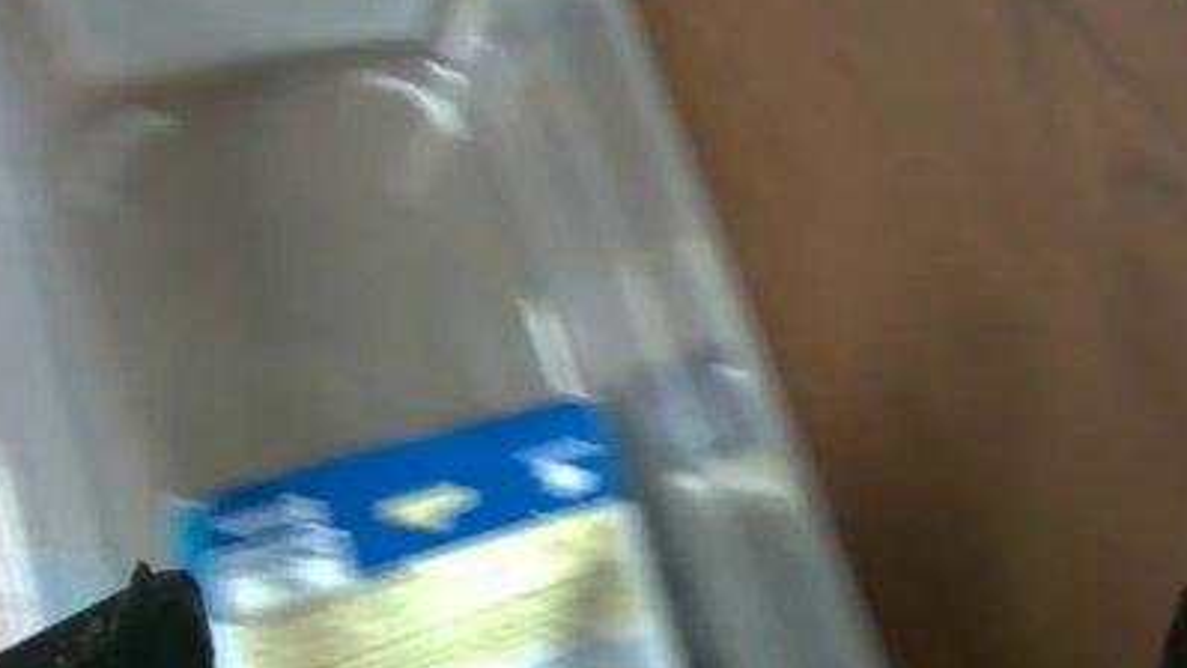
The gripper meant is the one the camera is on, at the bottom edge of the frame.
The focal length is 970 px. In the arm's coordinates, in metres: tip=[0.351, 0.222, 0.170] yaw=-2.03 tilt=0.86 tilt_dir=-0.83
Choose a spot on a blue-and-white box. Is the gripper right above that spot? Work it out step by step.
Blue-and-white box: at (410, 577)
Going straight down, the gripper lands at: (441, 660)
Offset right in the picture ≈ -0.009 m
Offset up in the picture ≈ 0.019 m
Picture right, in the arm's axes = (cos(yaw), sin(yaw)) = (cos(-2.03), sin(-2.03)) = (-0.443, -0.896)
Picture up, in the arm's axes = (-sin(yaw), cos(yaw)) = (0.896, -0.443)
Move = offset right · picture right + offset up · picture up = -0.009 · (-0.443, -0.896) + 0.019 · (0.896, -0.443) = (0.021, 0.000) m
Target = tip + move = (0.351, 0.222) + (0.021, 0.000) = (0.372, 0.222) m
Length of the move = √(0.021² + 0.000²) = 0.021 m
Lined up (within 0.02 m)? 0.021 ≥ 0.02, so no
